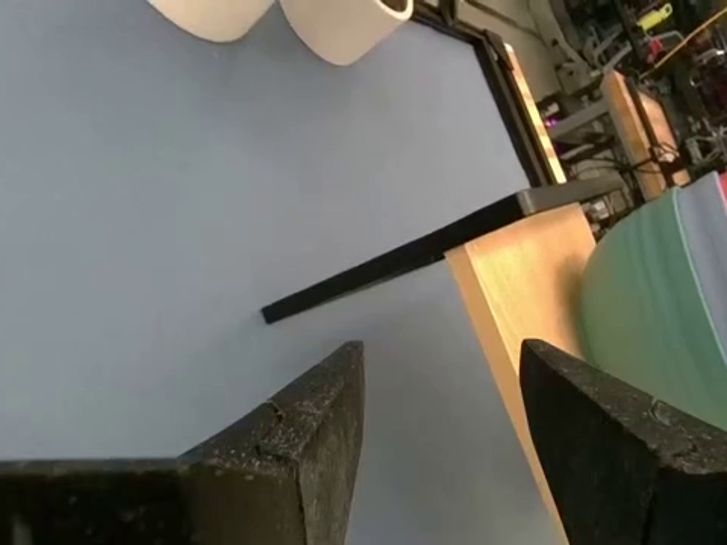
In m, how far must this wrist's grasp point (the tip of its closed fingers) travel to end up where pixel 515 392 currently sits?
0.13

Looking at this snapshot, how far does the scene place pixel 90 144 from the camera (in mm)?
278

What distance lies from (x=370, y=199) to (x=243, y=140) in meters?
0.13

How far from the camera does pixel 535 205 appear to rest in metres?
0.20

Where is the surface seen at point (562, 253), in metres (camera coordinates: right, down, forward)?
(0.132, -0.013, 0.316)

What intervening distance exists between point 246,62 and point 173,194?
0.464 feet

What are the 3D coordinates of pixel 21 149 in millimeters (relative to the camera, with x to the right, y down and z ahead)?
(-168, -61, 252)

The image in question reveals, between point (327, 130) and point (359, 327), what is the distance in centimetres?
17.3

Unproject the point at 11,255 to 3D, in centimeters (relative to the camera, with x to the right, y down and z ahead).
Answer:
(-16.1, -0.8, 23.5)

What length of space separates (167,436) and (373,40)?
35.9 cm

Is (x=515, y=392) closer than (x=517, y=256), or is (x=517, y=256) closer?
(x=515, y=392)

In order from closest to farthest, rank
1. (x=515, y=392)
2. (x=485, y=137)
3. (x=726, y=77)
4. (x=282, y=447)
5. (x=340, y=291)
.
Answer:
1. (x=282, y=447)
2. (x=515, y=392)
3. (x=340, y=291)
4. (x=485, y=137)
5. (x=726, y=77)

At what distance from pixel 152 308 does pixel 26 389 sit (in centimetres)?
6.9

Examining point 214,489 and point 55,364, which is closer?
point 214,489

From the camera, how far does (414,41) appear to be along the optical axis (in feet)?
2.02

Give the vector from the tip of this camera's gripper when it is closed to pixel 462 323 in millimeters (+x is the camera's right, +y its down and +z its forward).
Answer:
(85, 33, 395)

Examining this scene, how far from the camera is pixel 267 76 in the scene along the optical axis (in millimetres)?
396

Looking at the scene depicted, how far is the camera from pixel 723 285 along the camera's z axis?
0.679ft

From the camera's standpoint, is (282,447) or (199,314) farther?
(199,314)

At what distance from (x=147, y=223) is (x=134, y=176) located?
2.9cm

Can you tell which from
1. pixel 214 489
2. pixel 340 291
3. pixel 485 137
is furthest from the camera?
pixel 485 137

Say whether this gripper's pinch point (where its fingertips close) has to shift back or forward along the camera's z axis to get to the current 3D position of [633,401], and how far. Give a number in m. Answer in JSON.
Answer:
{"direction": "back", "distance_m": 0.037}

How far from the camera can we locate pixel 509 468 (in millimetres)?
481

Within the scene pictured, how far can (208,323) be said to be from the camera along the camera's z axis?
296 mm

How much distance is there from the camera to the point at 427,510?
14.84 inches

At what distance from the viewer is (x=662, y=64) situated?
3.01m

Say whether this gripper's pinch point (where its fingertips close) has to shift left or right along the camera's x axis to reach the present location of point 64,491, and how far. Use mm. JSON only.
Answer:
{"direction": "left", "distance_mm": 40}
